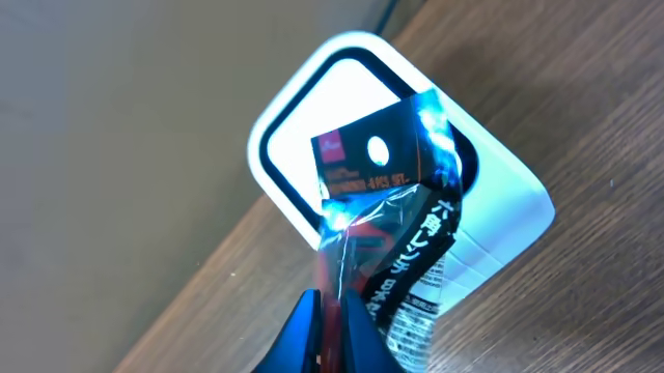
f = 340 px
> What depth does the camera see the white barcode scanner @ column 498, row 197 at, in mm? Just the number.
131
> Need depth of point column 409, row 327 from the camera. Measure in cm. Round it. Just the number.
10
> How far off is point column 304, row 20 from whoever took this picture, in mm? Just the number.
210
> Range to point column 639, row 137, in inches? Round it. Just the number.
6
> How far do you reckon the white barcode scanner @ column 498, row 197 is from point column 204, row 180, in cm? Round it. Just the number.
20
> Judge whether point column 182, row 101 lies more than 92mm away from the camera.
yes
